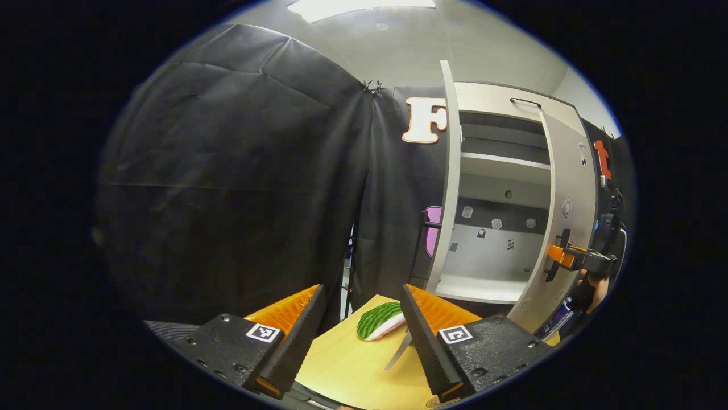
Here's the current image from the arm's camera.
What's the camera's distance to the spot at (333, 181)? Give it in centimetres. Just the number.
65.9

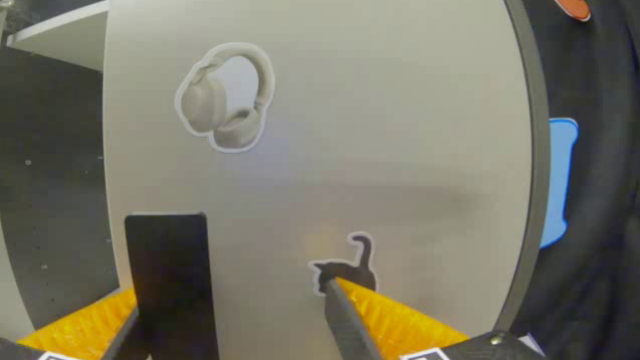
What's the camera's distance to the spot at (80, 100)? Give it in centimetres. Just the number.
39.9

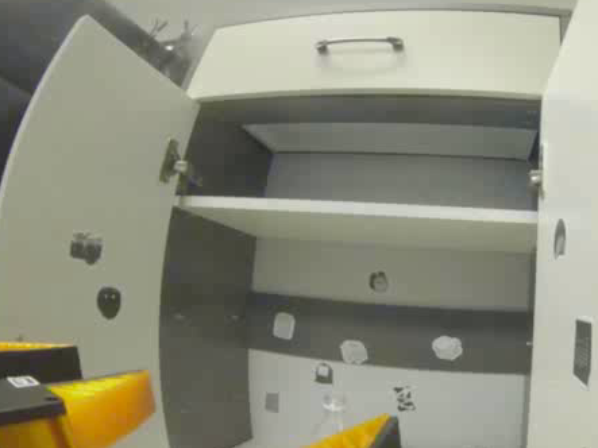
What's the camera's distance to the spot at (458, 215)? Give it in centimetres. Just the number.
43.3

